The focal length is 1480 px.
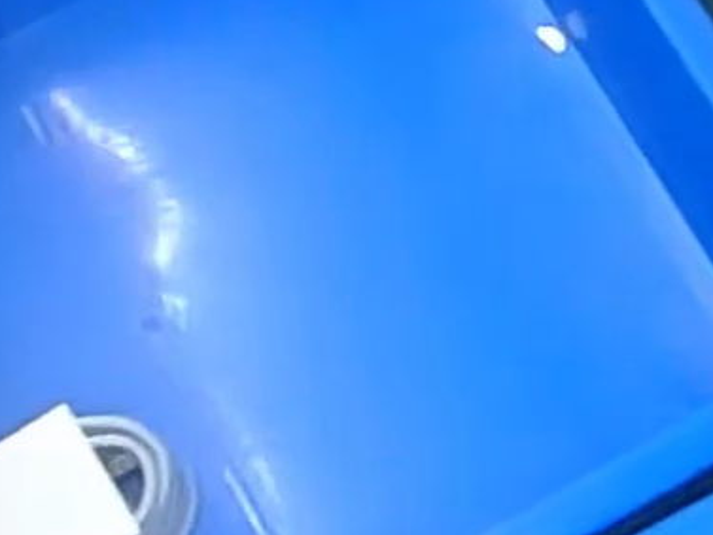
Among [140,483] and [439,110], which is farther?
[439,110]

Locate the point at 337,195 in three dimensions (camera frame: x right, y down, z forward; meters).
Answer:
(-0.005, -0.020, 0.411)

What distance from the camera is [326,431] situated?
1.288ft

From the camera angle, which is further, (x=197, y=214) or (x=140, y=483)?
(x=197, y=214)

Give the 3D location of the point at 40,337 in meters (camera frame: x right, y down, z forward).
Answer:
(-0.085, 0.019, 0.399)

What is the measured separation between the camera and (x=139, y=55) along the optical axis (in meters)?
0.413

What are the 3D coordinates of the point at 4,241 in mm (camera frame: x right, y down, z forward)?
(-97, -7, 405)

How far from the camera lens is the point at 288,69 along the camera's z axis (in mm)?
415

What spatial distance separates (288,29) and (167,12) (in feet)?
0.112

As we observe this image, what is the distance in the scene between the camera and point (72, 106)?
41.1cm

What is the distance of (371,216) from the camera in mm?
410

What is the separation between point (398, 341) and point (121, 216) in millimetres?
83

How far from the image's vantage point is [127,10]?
41.3 cm

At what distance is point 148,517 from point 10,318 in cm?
7.2

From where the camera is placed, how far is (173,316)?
401 mm

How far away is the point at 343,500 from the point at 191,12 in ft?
0.464

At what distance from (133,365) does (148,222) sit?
0.040 metres

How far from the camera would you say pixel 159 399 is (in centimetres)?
39.4

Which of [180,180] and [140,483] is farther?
[180,180]

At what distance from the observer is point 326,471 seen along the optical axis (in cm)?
38.8

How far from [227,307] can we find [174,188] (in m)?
0.037
